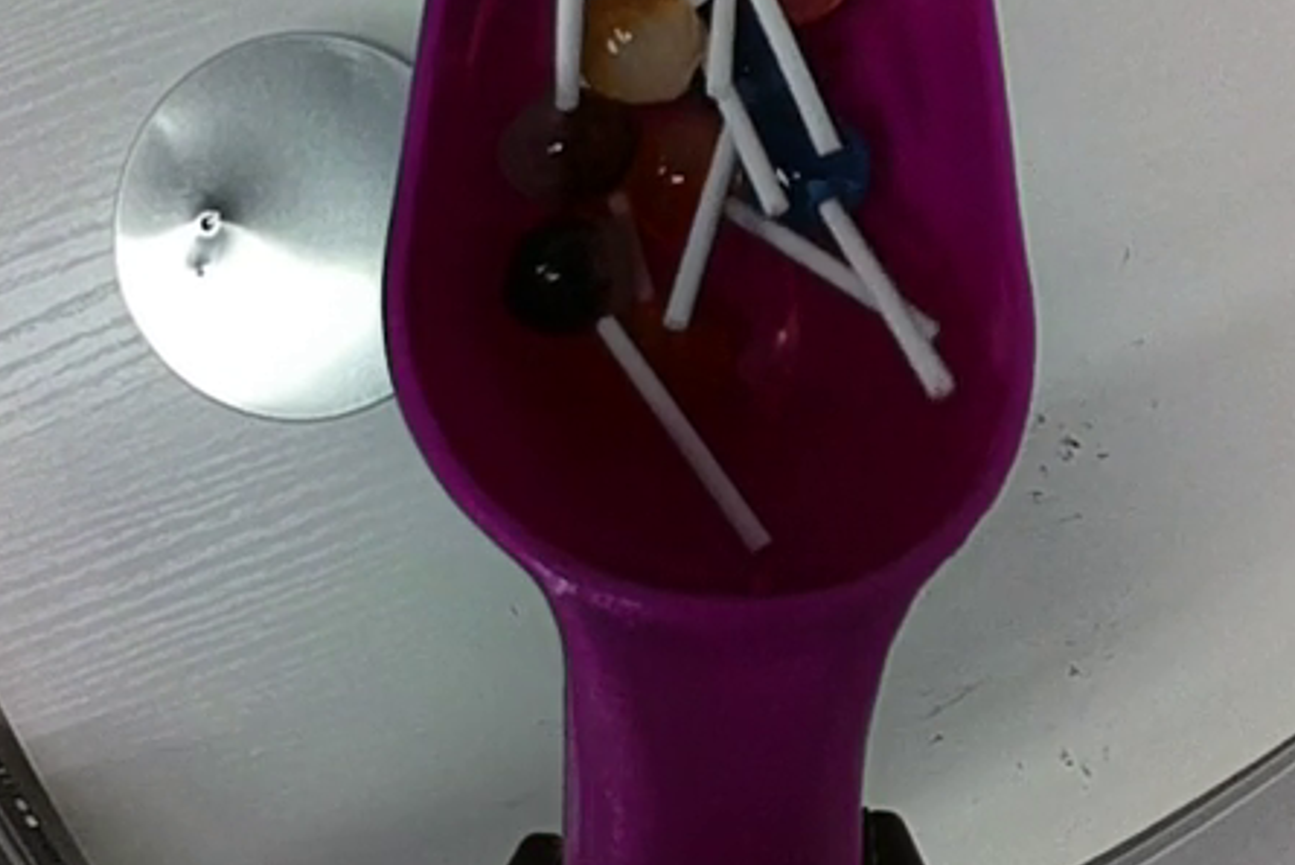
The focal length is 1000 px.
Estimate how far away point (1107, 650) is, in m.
0.287
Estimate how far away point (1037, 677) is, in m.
0.281
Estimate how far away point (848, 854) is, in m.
0.068
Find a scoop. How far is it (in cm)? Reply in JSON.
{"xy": [723, 671], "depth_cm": 6.5}
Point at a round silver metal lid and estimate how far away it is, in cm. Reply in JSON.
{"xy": [251, 222], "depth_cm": 20.7}
